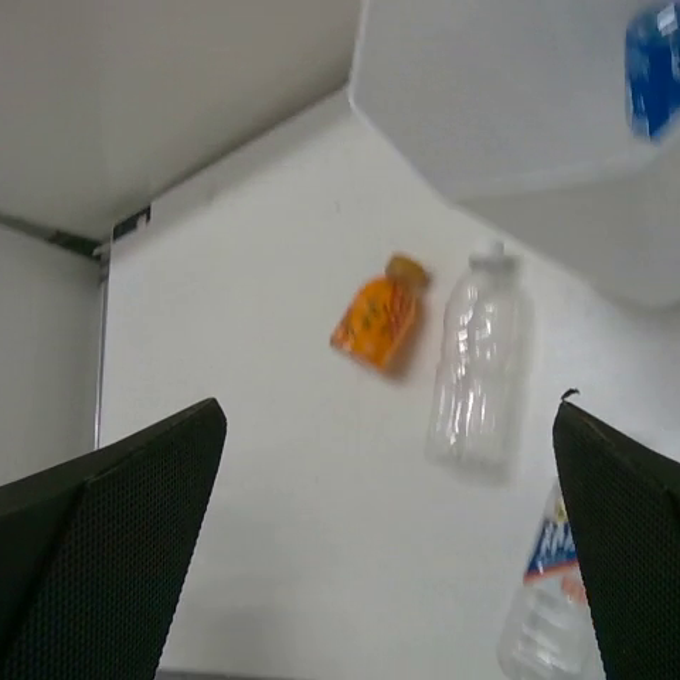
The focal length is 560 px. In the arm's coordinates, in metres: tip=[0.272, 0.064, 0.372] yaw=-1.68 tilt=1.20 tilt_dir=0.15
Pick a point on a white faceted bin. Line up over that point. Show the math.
White faceted bin: at (497, 95)
Going straight down, the gripper lands at: (644, 459)
Error right in the image ≈ -0.042 m
Error up in the image ≈ 0.236 m
Image right, in the arm's axes = (cos(yaw), sin(yaw)) = (cos(-1.68), sin(-1.68)) = (-0.109, -0.994)
Image up, in the arm's axes = (-sin(yaw), cos(yaw)) = (0.994, -0.109)
Move = error right × image right + error up × image up = -0.042 × (-0.109, -0.994) + 0.236 × (0.994, -0.109) = (0.239, 0.016) m
New position = tip + move = (0.272, 0.064) + (0.239, 0.016) = (0.511, 0.080) m
Length of the move = √(0.239² + 0.016²) = 0.240 m
Lined up already (within 0.02 m)? 0.240 ≥ 0.02, so no
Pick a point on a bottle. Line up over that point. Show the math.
Bottle: at (472, 435)
Going straight down, the gripper lands at: (644, 459)
Error right in the image ≈ -0.150 m
Error up in the image ≈ 0.024 m
Image right, in the arm's axes = (cos(yaw), sin(yaw)) = (cos(-1.68), sin(-1.68)) = (-0.109, -0.994)
Image up, in the arm's axes = (-sin(yaw), cos(yaw)) = (0.994, -0.109)
Move = error right × image right + error up × image up = -0.150 × (-0.109, -0.994) + 0.024 × (0.994, -0.109) = (0.040, 0.146) m
New position = tip + move = (0.272, 0.064) + (0.040, 0.146) = (0.312, 0.210) m
Length of the move = √(0.040² + 0.146²) = 0.151 m
Lined up already (within 0.02 m)? 0.151 ≥ 0.02, so no
